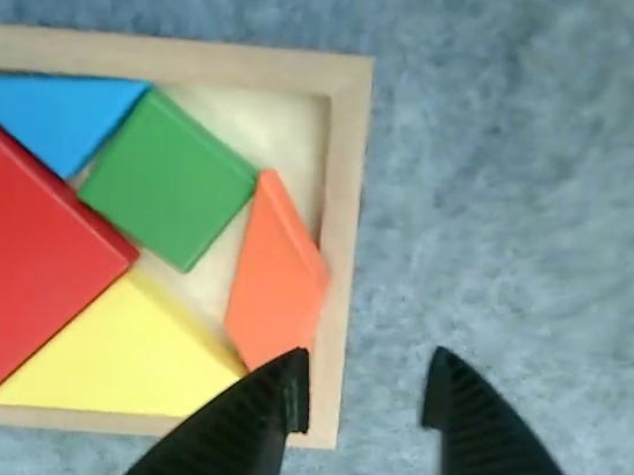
### How wide is the green square from the gripper's point of view?
Options: 1.4 in | 0.9 in
1.4 in

### So how far away from us is the green square in this picture?
Options: 2.6 in | 5.3 in
5.3 in

